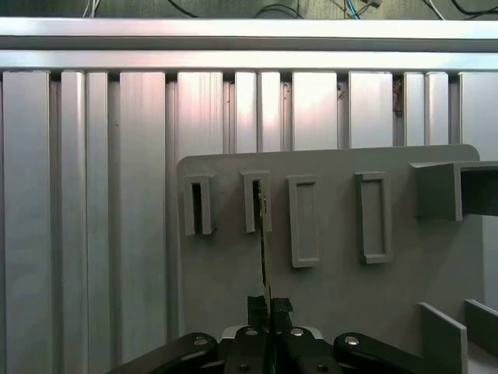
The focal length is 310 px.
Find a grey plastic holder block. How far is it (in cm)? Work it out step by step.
Location: (455, 190)
Edges: (455, 163), (456, 220)
Apparent size = √((456 − 455)² + (220 − 163)²) = 57 px
Physical size ≈ 3.2 cm
Depth = focal length × physical size ÷ apparent size = 310 × 3.2 ÷ 57 = 17.4 cm
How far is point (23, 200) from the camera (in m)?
0.210
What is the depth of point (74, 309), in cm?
21.1
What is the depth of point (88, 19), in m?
0.208
